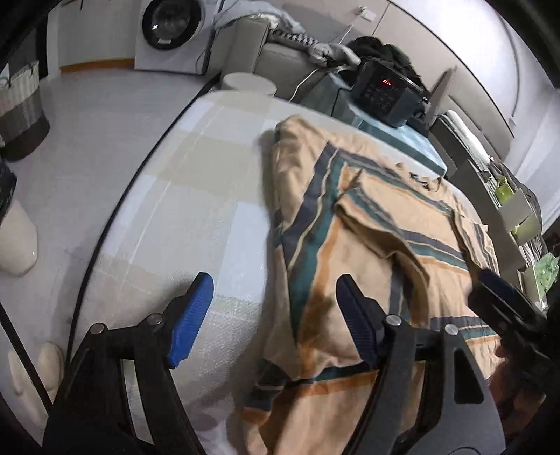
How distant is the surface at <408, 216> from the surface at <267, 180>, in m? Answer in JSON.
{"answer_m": 0.185}

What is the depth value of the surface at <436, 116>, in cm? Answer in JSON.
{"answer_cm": 182.4}

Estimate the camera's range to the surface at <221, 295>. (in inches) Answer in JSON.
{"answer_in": 5.1}

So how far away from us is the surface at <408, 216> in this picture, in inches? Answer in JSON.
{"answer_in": 9.4}

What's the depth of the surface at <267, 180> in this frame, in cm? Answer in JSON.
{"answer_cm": 20.1}

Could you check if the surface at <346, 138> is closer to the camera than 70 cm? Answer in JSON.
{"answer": true}

